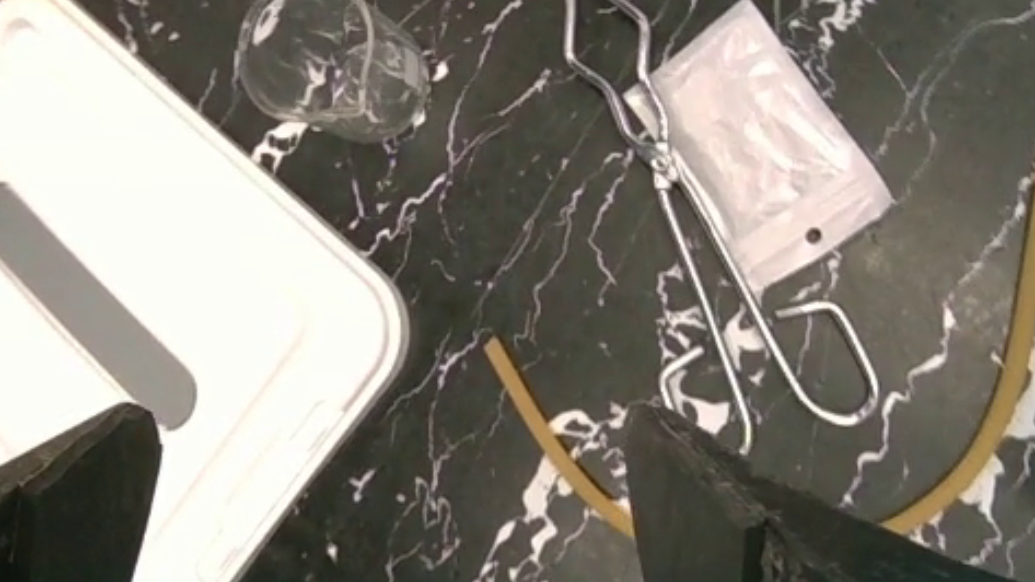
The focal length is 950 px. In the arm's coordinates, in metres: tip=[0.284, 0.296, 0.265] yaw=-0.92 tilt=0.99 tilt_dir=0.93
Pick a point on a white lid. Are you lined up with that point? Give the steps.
White lid: at (95, 270)
Spot straight below the gripper: (652, 390)
Error right in the image: about -0.263 m
Error up in the image: about 0.059 m
Image right, in the arm's axes = (cos(yaw), sin(yaw)) = (cos(-0.92), sin(-0.92)) = (0.606, -0.796)
Image up, in the arm's axes = (-sin(yaw), cos(yaw)) = (0.796, 0.606)
Move = error right * image right + error up * image up = -0.263 * (0.606, -0.796) + 0.059 * (0.796, 0.606) = (-0.112, 0.245) m
Goal = tip + move = (0.284, 0.296) + (-0.112, 0.245) = (0.172, 0.541) m
Distance to move = sqrt((-0.112)^2 + 0.245^2) = 0.269 m
Lined up (within 0.02 m)? 0.269 >= 0.02, so no
